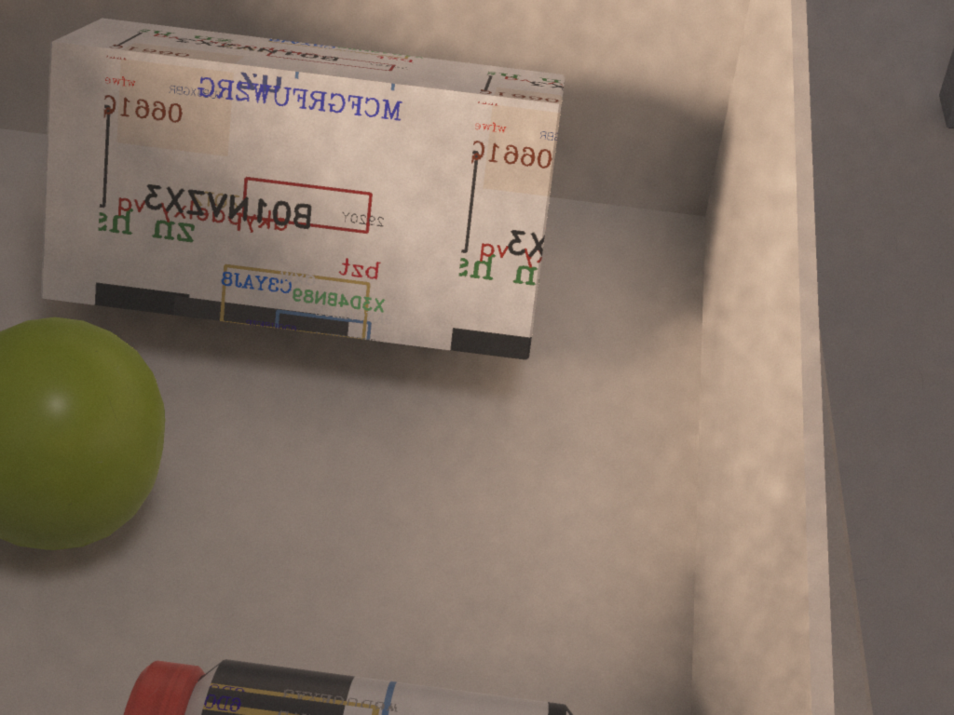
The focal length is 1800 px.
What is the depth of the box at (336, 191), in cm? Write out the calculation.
Physical span ≈ 16.6 cm
Edge pixels: (47, 155), (546, 217)
Span in pixels = sqrt((546 - 47)^2 + (217 - 155)^2) = 503 px
Distance from the camera = focal length * physical span / span in pixels = 1800 * 16.6 / 503 = 59.4 cm
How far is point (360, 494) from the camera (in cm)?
59.2
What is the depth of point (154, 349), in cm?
63.3
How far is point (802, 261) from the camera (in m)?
0.434
